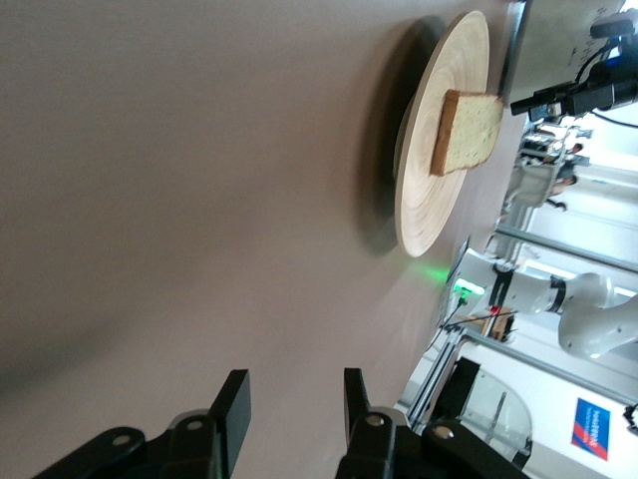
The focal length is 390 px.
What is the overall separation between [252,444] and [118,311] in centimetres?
23.9

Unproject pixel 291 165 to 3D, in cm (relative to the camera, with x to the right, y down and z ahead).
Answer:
(-2.3, -5.9, 29.2)

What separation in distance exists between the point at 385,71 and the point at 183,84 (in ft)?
0.785

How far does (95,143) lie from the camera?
16.6 centimetres

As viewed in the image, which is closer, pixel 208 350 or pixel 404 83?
pixel 208 350

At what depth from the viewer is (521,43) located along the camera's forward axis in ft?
2.519

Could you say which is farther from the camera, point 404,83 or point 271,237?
point 404,83

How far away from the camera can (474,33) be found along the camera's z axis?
0.429m

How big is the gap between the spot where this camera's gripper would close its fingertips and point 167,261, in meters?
0.108

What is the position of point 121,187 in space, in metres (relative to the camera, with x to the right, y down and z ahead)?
(-0.095, -0.027, 0.182)

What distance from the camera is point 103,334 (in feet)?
0.647

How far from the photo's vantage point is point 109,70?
16.2cm

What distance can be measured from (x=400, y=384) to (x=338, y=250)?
0.635 metres

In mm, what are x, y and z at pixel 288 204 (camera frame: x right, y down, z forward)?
(-26, -31, 304)

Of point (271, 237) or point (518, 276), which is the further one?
point (518, 276)

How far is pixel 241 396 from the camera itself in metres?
0.147

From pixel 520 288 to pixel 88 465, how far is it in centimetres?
107.4

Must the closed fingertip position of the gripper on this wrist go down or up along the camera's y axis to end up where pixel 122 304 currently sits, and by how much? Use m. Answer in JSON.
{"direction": "up", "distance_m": 0.030}

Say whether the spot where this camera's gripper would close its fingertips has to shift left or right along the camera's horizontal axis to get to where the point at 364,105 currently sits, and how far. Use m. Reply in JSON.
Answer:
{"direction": "right", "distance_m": 0.050}

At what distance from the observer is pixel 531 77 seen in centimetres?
78.7

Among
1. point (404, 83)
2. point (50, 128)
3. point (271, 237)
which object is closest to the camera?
point (50, 128)

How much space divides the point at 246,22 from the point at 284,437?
407 mm

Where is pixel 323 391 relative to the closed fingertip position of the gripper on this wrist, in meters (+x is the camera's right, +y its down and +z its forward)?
(0.012, 0.128, 0.332)

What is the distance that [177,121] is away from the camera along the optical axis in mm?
197

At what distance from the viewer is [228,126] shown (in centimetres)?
22.8

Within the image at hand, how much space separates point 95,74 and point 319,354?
0.361 meters

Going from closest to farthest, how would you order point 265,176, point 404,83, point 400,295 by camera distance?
point 265,176 < point 404,83 < point 400,295
